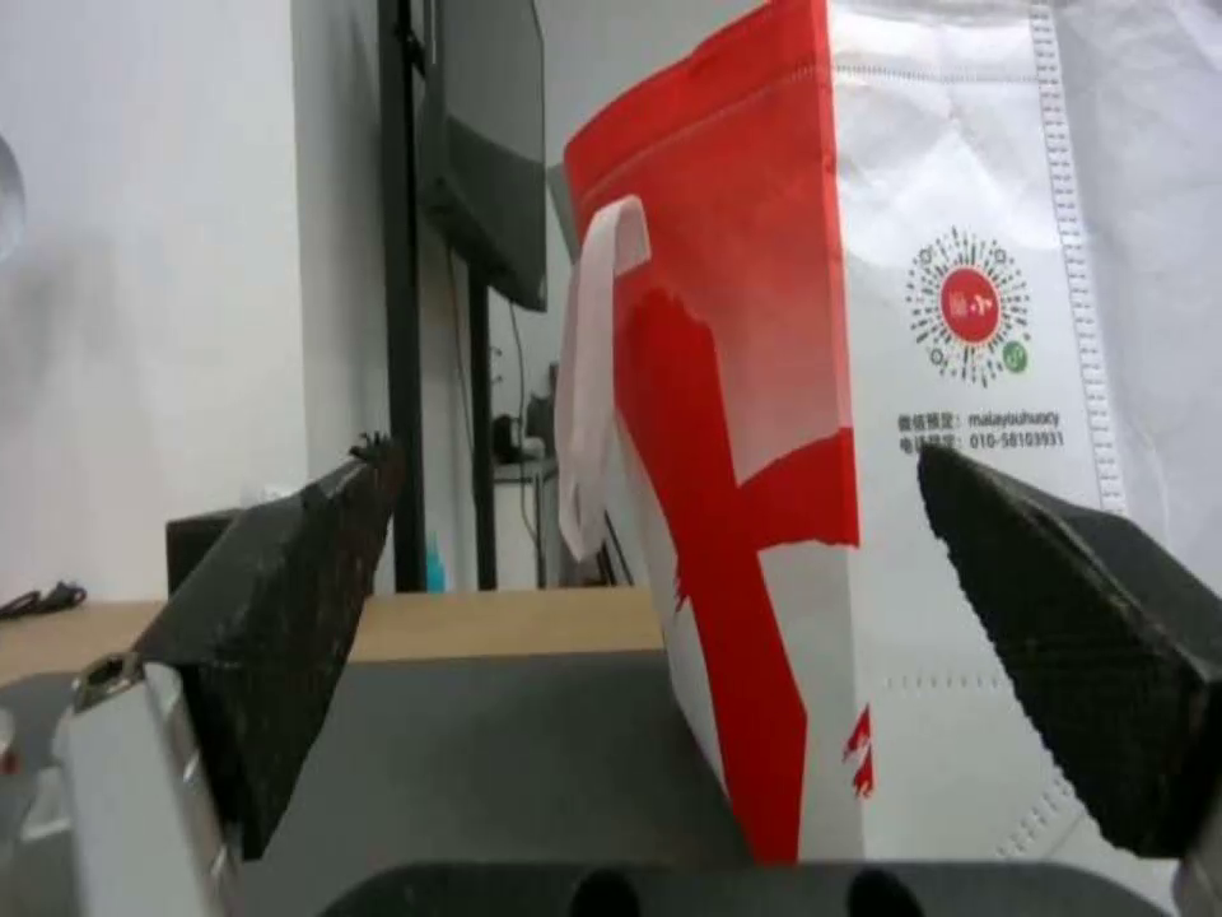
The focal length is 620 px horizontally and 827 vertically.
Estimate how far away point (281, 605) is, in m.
0.085
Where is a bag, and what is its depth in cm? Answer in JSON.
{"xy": [829, 220], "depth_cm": 22.8}
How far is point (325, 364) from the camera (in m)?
0.922
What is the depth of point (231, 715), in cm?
7.4
